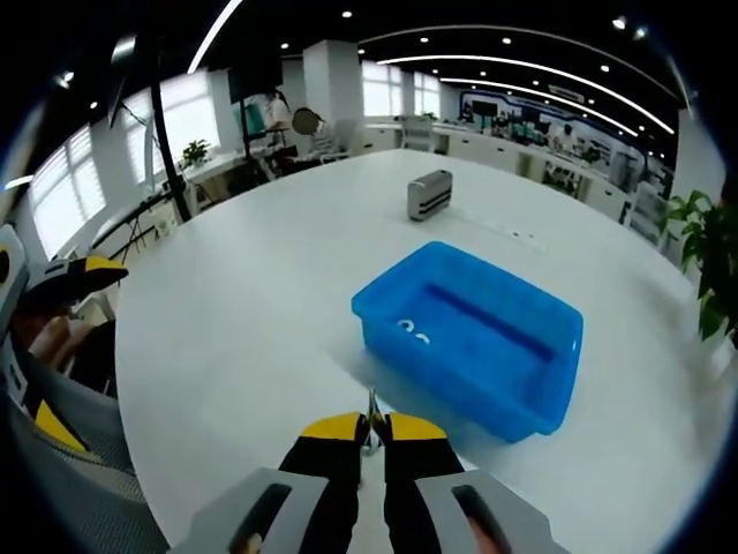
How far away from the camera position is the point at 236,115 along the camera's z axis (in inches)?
48.42

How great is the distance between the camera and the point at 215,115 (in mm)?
2505

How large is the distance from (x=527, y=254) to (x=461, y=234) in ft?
0.357

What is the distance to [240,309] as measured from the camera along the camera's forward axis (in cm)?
24.9

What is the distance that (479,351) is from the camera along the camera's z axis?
0.643 feet

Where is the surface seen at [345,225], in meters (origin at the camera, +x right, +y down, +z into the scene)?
(-0.043, -0.113, 0.381)

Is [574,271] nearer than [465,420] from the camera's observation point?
No

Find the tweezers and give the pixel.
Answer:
(371, 404)

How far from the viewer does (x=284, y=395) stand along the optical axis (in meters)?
0.176

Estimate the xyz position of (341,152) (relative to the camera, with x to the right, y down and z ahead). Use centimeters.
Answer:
(-27.5, -131.3, 196.1)

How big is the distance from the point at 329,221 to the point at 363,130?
3.231 meters

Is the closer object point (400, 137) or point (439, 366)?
point (439, 366)

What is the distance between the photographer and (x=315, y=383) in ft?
0.605

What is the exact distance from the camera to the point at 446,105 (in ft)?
16.105

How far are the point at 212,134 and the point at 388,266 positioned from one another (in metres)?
4.371

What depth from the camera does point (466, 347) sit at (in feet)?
0.656

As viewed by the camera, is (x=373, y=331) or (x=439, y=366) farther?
(x=373, y=331)

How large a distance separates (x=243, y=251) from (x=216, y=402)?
0.251 metres
